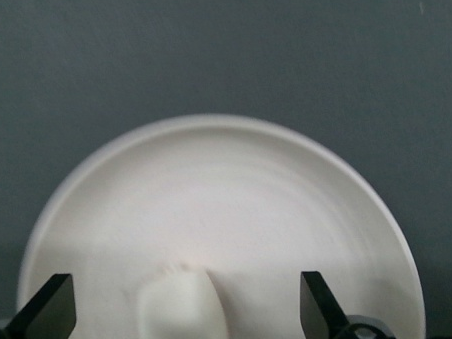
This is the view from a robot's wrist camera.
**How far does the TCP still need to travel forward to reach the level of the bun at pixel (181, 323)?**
4.0cm

